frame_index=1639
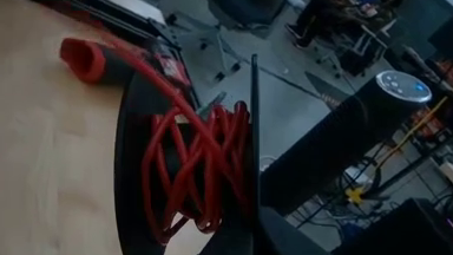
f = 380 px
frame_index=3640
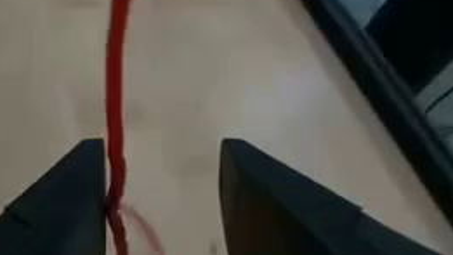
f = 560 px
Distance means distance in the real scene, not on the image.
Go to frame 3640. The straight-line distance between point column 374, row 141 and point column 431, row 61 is 64 centimetres.
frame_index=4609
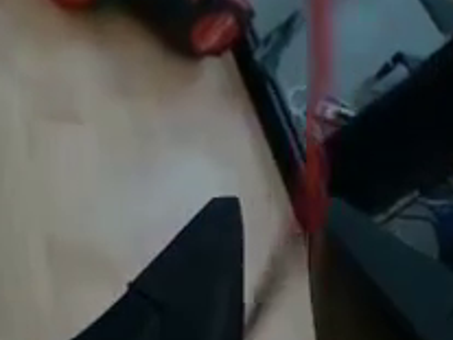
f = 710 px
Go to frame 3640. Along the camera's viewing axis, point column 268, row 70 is 41 centimetres out.
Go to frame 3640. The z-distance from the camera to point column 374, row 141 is 40 centimetres.
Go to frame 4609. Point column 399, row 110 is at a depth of 101 centimetres.
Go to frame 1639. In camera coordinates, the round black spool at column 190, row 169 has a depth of 11 centimetres.
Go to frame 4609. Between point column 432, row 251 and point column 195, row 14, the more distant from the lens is point column 432, row 251.
